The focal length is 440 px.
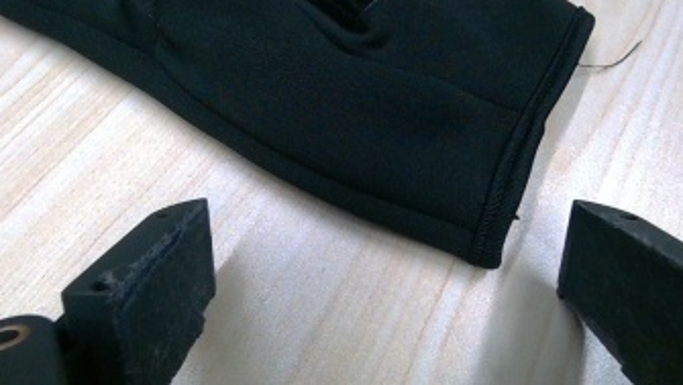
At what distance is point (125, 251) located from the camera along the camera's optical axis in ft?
0.23

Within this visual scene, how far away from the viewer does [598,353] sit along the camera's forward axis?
0.324ft

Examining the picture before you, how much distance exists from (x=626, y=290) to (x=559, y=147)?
0.06 metres

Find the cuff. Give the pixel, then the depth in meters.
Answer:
(325,84), 0.120 meters

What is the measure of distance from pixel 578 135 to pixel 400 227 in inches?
2.41

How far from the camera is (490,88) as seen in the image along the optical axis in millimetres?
122

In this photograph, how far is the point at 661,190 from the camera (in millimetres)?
118

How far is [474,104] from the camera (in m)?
0.12

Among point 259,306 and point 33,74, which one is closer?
point 259,306

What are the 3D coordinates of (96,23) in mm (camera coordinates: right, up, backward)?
(-75, 52, -136)

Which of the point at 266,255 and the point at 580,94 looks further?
the point at 580,94

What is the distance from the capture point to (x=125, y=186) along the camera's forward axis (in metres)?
0.12

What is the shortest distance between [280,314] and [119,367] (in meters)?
0.04

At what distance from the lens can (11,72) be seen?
139 millimetres

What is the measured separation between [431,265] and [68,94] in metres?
0.12

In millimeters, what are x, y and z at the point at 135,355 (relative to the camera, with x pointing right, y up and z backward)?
(-30, -24, -64)

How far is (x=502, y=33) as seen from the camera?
0.13 m
